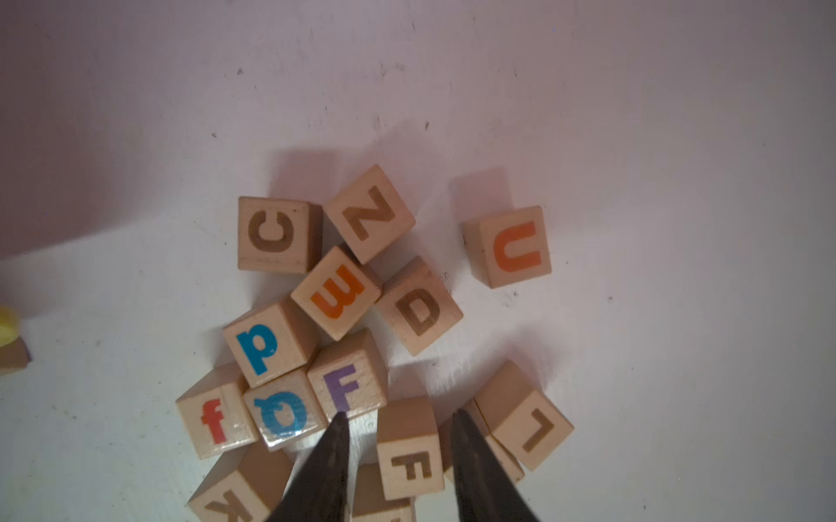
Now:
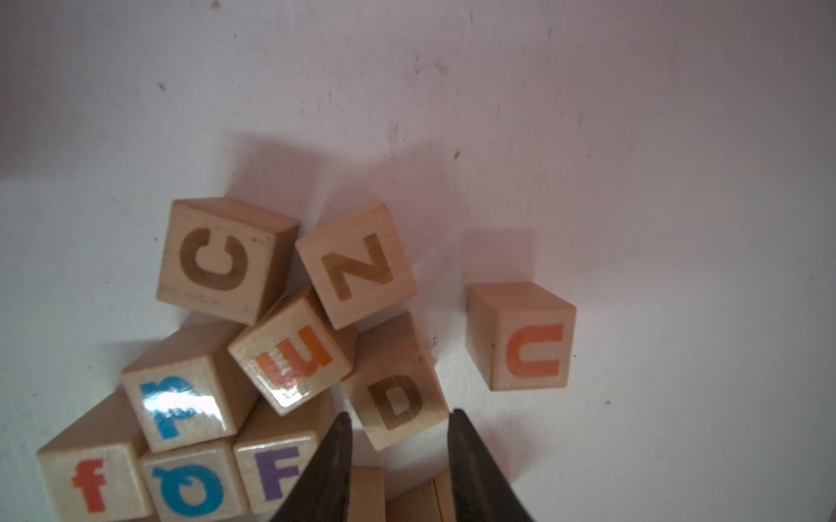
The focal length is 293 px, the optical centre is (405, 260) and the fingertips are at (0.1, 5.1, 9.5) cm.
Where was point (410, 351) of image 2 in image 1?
[421, 270]
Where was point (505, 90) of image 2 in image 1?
[451, 68]
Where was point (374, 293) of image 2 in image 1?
[384, 229]
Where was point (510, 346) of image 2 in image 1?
[496, 247]
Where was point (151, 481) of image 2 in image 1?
[254, 410]
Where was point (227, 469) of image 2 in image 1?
[306, 391]
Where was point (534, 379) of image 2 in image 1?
[523, 271]
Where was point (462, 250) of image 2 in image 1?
[449, 196]
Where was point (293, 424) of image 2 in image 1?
[348, 348]
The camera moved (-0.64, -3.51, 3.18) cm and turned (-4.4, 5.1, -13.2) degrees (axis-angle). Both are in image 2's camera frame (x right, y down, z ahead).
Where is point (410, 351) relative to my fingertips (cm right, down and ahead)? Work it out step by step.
In image 1: (421, 270)
Lens distortion: small
Without the rotation = (421, 270) rotated by (4.4, -5.1, 13.2) degrees = (395, 248)
Shift in y = 248 - 351 = -103 px
Pixels from centre = 248 - 260 = -12 px
Depth = (focal length * move down - pixels from centre * move ahead) / shift = (293 * (-3.51) - (-12) * 3.18) / (-103) = (-1028.43 - (-38.16)) / (-103) = -990.27 / (-103) = 9.6 cm
Right of the camera ≈ 0.2 cm
Down from the camera ≈ 2.8 cm
Offset = (right, down, depth) - fingertips = (0.2, 2.8, 9.6) - (0.1, 5.1, 9.5) = (0.1, -2.3, 0.1) cm
Between the fingers? no
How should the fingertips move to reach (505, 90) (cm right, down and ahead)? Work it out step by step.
In image 1: (451, 68)
Lens distortion: small, but non-square pixels can throw off triangulation
Depth by eye ≈ 11.3 cm
Right of the camera ≈ 3.9 cm
Down from the camera ≈ -6.1 cm
Offset = (right, down, depth) - fingertips = (3.9, -6.1, 11.3) - (0.1, 5.1, 9.5) = (3.8, -11.2, 1.8) cm
Between the fingers? no
